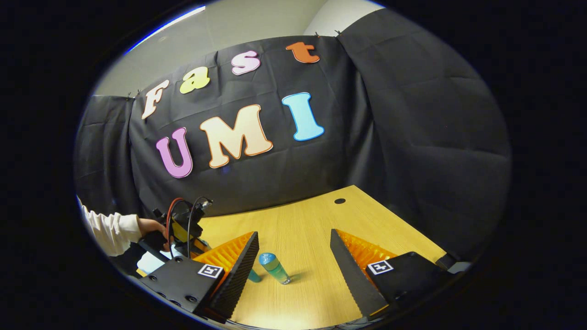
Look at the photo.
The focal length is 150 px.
Distance of the bottle at (274,267) from the lens? Round it. Reply in plain English.
=> Estimated at 23 cm.
Which is at a greater distance from the camera, the spot at pixel (228,265) or the spot at pixel (325,68)? Reply in plain English.
=> The more distant is the spot at pixel (325,68).
Using depth, how far is the bottle at (274,267) from the spot at pixel (325,68)? Round it. Reply in plain English.
=> Around 109 cm, point to point.
Compare the spot at pixel (402,108) with the spot at pixel (238,257): which one is closer to the camera? Reply in plain English.
=> the spot at pixel (238,257)
Taking depth into account, what's the distance between the spot at pixel (238,257) and the spot at pixel (268,116)? Round it. Reply in plain English.
=> Around 76 cm, point to point.
In this image, which is closer: the spot at pixel (206,194) or the spot at pixel (224,268)? Reply in plain English.
=> The spot at pixel (224,268) is in front.
Is the spot at pixel (268,116) less than 50 cm out from the lens? Answer yes or no.
=> no
Estimate how far the spot at pixel (402,108) lies from the spot at pixel (206,194) in the physical scene. Round it. Reply in plain English.
=> About 123 cm, straight-line.
